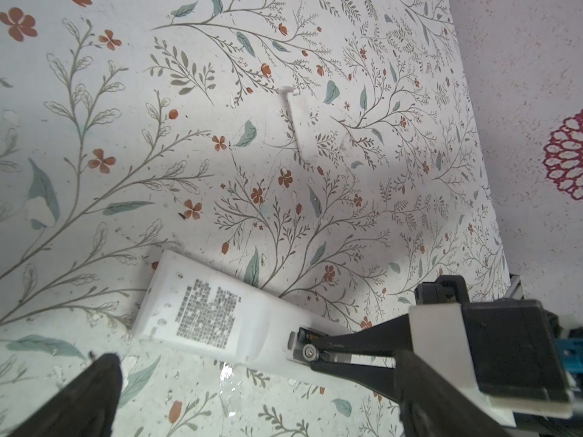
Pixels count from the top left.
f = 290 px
front-most of the spot at x=294, y=362, the remote at x=214, y=316	remote at x=214, y=316
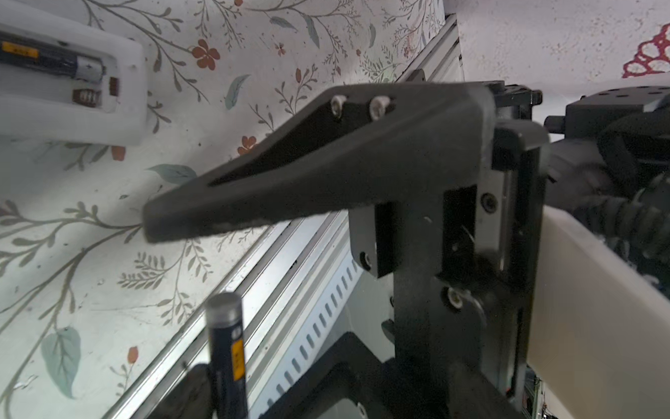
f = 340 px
front-most of the spot at x=116, y=253, the remote at x=13, y=118	remote at x=13, y=118
